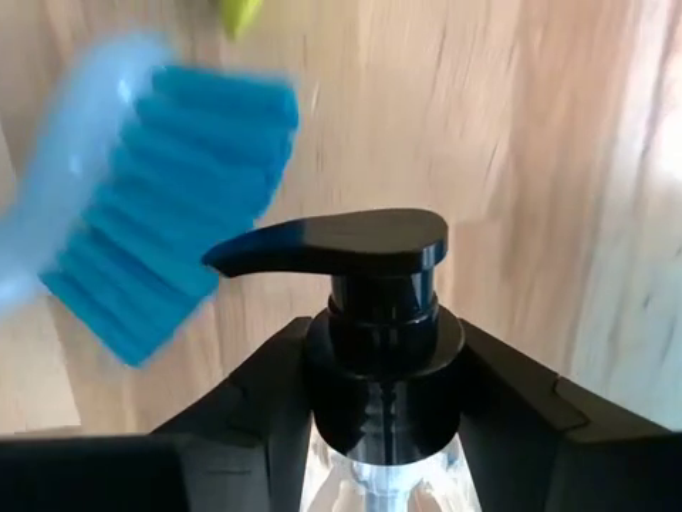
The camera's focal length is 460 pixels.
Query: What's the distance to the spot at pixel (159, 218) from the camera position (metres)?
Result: I'd say 0.096 metres.
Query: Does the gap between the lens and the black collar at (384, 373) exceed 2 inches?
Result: Yes.
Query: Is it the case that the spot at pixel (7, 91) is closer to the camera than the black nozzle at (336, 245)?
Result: No.
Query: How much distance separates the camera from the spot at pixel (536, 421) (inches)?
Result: The spot at pixel (536, 421) sits about 2.5 inches away.
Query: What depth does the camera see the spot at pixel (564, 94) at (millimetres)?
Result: Looks like 133 millimetres.
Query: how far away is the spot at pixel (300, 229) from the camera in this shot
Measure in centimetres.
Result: Roughly 7.3 centimetres.
